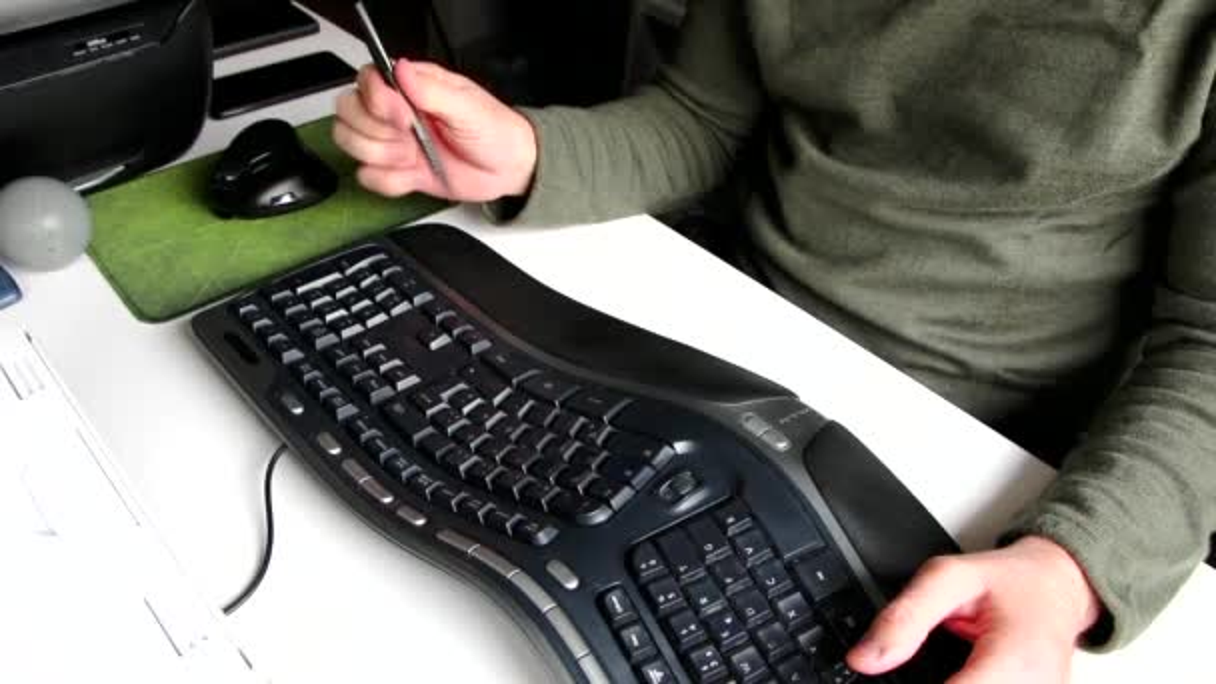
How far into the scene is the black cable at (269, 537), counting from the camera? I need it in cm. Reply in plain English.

The estimated depth of the black cable at (269, 537) from the camera is 84.6 centimeters.

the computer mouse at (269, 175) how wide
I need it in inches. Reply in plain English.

The true width of the computer mouse at (269, 175) is 3.5 inches.

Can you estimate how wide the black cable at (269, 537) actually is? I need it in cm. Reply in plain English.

The black cable at (269, 537) is roughly 0.4 centimeters across.

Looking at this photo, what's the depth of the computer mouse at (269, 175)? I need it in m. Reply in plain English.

The camera is separated from the computer mouse at (269, 175) by 1.061 meters.

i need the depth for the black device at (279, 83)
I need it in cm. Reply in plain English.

Measured from the camera, the black device at (279, 83) is 122.2 centimeters away.

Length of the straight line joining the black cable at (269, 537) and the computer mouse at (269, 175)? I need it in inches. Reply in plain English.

The distance of the black cable at (269, 537) from the computer mouse at (269, 175) is about 12.6 inches.

